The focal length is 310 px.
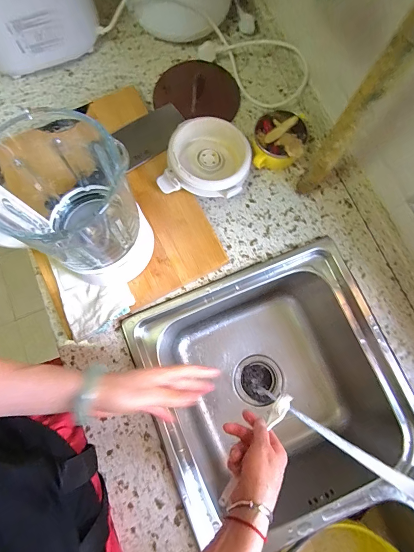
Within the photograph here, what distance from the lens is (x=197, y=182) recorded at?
51.8cm

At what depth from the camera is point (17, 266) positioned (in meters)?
1.313

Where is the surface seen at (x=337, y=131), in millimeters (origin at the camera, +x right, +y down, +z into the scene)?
(170, -187, 403)

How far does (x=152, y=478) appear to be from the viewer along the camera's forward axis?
0.477m

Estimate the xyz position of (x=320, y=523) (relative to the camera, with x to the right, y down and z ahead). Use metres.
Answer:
(0.174, 0.379, 0.475)

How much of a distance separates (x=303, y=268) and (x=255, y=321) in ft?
0.710

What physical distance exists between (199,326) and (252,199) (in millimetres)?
304

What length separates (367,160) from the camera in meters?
0.527

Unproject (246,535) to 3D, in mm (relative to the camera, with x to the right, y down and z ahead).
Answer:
(41, 272, 326)

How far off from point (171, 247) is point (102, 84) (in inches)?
15.04

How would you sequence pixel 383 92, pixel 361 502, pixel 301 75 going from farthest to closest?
1. pixel 301 75
2. pixel 361 502
3. pixel 383 92

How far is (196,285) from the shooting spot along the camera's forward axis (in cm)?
54.0

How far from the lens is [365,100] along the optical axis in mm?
346

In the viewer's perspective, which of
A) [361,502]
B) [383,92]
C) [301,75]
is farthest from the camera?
[301,75]

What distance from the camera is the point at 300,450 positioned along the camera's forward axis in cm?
64.9

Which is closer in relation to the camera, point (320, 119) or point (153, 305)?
point (153, 305)

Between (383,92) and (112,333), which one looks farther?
(112,333)

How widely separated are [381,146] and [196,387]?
483mm

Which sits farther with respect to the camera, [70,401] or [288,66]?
[288,66]

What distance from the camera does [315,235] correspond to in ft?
1.833

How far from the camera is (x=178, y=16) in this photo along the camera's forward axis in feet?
1.876

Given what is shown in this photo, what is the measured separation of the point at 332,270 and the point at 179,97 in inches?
17.26

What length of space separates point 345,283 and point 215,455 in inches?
16.77
